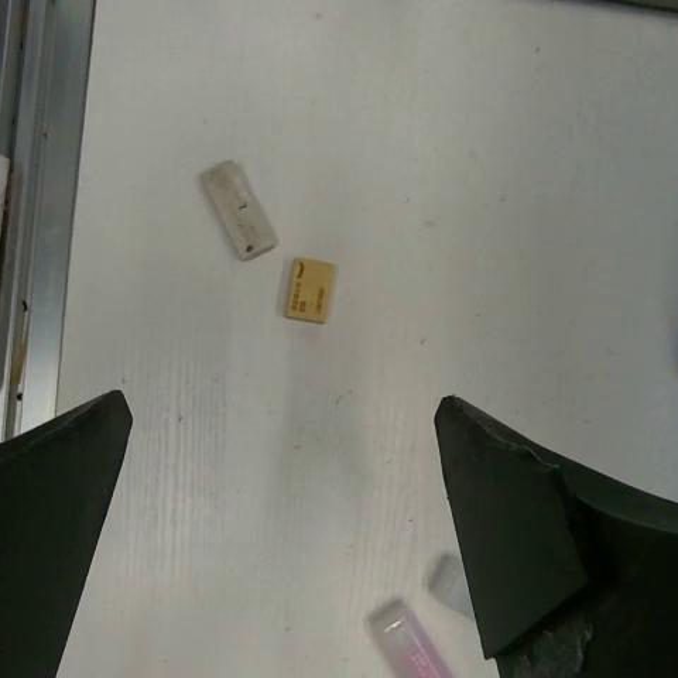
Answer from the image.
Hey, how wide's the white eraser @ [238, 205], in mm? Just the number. 22
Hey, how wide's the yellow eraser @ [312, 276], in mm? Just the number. 22
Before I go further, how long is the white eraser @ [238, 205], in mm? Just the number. 55
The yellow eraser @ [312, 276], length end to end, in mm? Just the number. 32
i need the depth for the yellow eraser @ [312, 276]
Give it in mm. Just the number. 298
